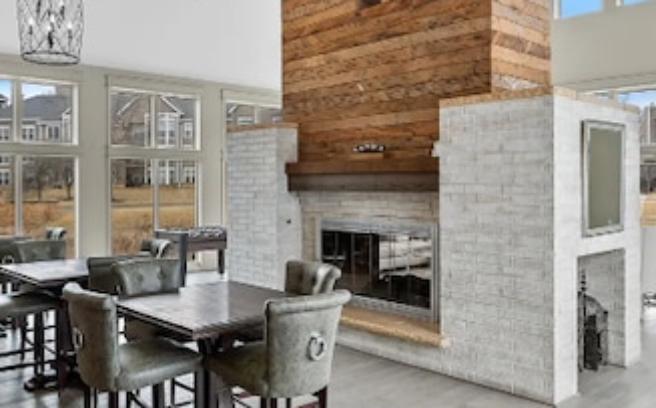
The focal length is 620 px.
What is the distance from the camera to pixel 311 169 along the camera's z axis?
19.1 feet

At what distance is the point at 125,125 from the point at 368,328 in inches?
222

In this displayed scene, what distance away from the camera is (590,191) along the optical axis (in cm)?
483

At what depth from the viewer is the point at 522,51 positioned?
17.0 ft

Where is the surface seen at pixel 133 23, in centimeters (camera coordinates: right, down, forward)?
(-261, -241, 800)

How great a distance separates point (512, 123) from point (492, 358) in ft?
5.47

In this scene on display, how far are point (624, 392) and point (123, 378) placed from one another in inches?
143

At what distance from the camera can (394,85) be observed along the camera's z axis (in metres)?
5.45

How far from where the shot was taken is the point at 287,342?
8.81 feet

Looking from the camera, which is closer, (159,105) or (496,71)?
(496,71)

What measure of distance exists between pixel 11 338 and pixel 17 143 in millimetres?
3355

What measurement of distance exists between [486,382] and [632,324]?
1523 millimetres

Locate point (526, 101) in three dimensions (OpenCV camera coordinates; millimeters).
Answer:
(1318, -699, 4480)

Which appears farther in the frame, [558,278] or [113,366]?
[558,278]

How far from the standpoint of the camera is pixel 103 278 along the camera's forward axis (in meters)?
3.83

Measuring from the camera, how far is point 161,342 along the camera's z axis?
3143 mm

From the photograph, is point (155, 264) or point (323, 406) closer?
point (323, 406)

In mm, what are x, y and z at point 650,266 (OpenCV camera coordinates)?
(3317, 647, 7103)

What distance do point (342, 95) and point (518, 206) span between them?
205 cm

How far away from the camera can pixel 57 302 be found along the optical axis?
171 inches

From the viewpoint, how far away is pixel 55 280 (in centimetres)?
416

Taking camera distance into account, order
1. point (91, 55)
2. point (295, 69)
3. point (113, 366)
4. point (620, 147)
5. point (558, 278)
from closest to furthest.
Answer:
point (113, 366), point (558, 278), point (620, 147), point (295, 69), point (91, 55)

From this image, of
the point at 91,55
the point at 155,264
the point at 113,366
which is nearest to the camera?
the point at 113,366
